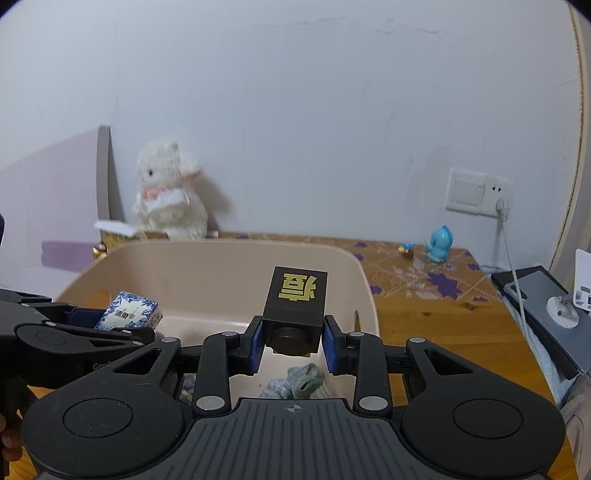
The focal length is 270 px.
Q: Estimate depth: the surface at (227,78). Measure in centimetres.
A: 44.8 centimetres
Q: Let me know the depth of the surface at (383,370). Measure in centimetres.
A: 7.2 centimetres
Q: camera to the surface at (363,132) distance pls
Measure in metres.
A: 0.473 metres
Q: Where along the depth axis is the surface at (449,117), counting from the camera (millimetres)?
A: 426 millimetres
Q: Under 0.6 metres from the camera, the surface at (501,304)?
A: Yes
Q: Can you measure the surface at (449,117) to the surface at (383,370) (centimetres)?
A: 54.3 centimetres
